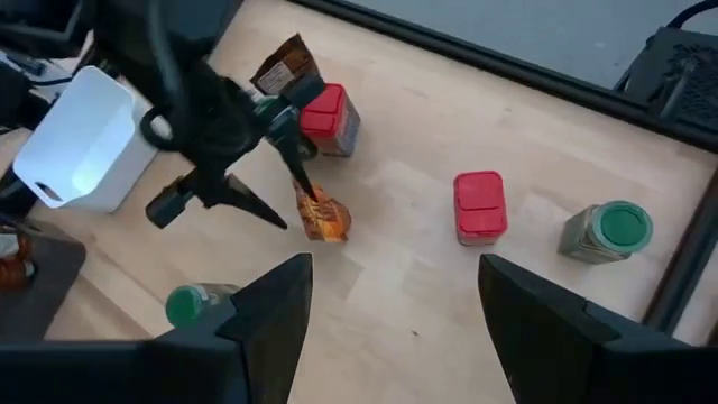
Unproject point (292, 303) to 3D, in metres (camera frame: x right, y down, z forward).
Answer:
(-0.015, 0.023, 0.082)

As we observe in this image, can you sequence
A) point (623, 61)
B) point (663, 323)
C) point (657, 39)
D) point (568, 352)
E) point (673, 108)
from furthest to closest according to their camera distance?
point (623, 61) → point (657, 39) → point (673, 108) → point (663, 323) → point (568, 352)

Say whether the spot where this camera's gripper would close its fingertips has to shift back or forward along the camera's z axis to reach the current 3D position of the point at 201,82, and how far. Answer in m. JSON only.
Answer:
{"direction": "forward", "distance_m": 0.160}

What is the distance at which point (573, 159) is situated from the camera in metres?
0.42

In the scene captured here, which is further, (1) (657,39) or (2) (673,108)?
(1) (657,39)

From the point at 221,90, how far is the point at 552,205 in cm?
36.8

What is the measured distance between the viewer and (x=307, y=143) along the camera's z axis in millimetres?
459

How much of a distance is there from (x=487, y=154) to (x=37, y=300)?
2.162 feet

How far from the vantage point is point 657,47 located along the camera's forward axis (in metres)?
0.68

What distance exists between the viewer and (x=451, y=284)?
42.5 centimetres

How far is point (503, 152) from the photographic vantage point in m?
0.44

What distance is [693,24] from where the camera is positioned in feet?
3.68

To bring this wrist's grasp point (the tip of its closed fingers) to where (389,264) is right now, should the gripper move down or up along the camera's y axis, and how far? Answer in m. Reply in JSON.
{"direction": "down", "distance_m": 0.056}

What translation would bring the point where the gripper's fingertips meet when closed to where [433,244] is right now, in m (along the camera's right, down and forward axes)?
(0.079, 0.030, 0.331)

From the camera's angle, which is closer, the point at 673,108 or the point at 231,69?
the point at 673,108

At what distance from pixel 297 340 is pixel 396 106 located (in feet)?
1.45

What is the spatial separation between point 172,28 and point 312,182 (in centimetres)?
29.8

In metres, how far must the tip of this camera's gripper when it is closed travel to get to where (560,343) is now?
0.05

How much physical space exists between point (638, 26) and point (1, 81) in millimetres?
1723

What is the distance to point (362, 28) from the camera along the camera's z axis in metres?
0.53

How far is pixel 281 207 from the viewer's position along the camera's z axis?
1.646ft

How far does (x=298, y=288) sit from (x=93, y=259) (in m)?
0.62

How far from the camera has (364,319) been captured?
1.443ft

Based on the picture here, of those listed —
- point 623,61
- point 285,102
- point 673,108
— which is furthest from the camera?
point 623,61

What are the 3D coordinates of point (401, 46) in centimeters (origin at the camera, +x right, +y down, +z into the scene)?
(5.8, -22.2, 51.2)

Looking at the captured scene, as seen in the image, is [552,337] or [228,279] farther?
[228,279]

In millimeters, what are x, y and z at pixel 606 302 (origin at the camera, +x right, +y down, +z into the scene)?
(261, 105, 381)
